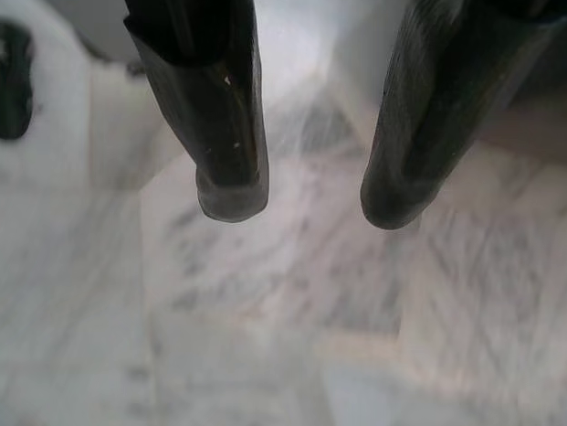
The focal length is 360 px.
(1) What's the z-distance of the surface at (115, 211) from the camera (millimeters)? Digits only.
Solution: 637
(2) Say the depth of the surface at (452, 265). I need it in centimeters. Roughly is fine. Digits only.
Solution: 74
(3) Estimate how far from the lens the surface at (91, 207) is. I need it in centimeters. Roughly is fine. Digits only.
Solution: 63
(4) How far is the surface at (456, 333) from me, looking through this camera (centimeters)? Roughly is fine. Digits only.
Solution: 76
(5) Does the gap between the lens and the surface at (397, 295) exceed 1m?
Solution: No
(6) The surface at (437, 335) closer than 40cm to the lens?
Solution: No
